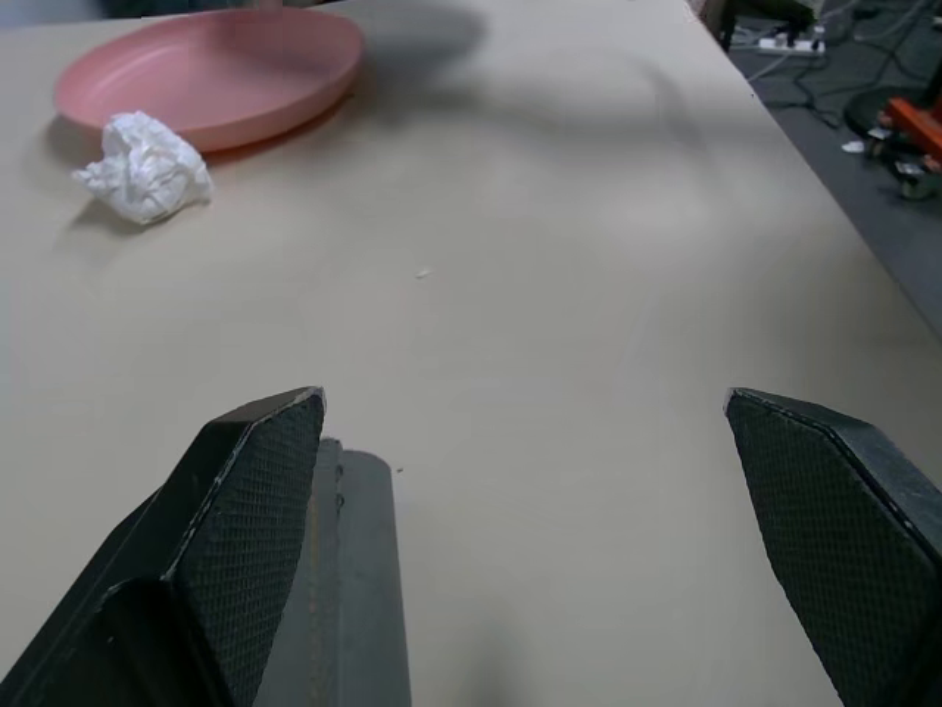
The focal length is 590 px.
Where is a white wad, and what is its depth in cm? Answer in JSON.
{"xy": [146, 167], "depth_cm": 28.5}
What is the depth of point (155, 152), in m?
0.29
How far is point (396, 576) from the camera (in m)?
0.15
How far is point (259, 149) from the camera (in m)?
0.34
